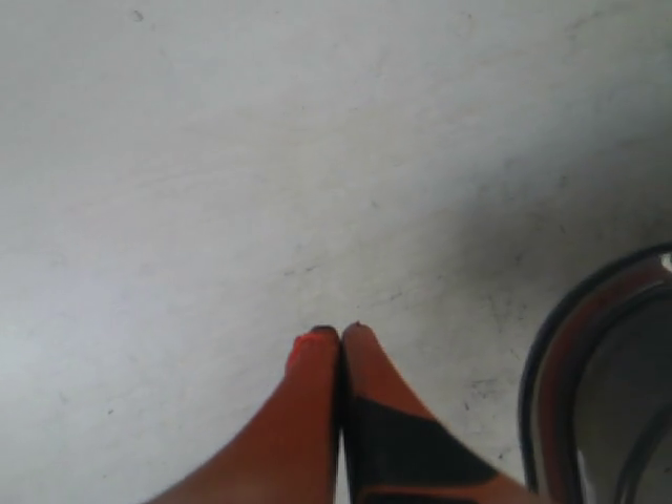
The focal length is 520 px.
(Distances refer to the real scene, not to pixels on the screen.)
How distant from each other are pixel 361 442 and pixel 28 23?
17.1cm

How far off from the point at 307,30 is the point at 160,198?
73mm

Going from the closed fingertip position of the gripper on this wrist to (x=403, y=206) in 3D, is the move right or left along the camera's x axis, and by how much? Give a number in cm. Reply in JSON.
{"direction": "right", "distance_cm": 2.1}

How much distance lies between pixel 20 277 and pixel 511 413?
0.566ft

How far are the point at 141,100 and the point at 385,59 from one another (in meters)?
0.08

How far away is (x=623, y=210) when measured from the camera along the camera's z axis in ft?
0.56

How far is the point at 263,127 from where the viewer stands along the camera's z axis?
17.0 centimetres

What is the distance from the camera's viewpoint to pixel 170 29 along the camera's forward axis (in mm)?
168

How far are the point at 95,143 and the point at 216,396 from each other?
9.4 cm

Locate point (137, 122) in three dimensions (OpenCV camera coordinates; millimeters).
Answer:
(-65, -35, 171)

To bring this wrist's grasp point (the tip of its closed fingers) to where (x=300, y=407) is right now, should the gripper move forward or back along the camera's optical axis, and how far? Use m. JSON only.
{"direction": "back", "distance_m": 0.038}

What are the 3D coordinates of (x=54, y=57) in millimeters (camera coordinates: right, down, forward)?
(-91, -56, 170)

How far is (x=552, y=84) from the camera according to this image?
16.6 cm

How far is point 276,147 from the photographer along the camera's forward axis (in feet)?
0.56

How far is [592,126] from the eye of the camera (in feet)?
0.55

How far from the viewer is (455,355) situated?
17.5 cm

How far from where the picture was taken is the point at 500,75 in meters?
0.17

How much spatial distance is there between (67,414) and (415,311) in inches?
4.93

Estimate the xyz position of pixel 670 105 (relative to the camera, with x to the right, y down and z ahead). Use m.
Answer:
(0.107, -0.039, 0.166)

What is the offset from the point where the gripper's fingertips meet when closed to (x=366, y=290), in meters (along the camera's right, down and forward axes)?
(0.009, -0.011, 0.054)

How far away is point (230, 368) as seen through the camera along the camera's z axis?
178 mm

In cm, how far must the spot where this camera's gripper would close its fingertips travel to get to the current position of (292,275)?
5.9
